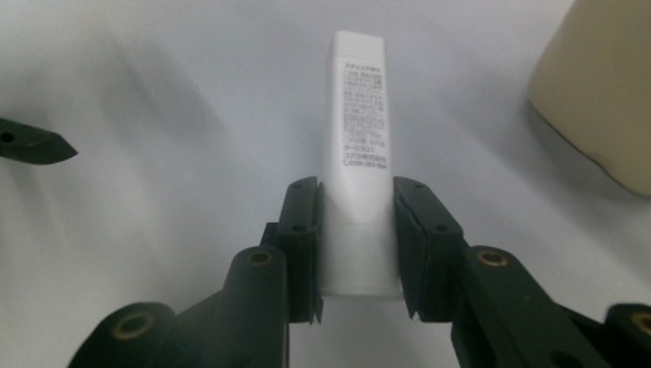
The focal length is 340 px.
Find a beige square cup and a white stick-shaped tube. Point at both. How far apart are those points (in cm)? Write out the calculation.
Beige square cup: at (590, 78), depth ≈ 12.4 cm
White stick-shaped tube: at (358, 267), depth ≈ 7.7 cm
Offset across the image ≈ 10.9 cm
Depth offset = 12.4 - 7.7 = 4.7 cm
Total distance = √(offset across the image² + depth offset²) = √(10.9² + 4.7²) = 11.9 cm
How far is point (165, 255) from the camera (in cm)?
16.0
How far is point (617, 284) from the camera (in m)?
0.132
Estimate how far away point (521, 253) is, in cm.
14.1
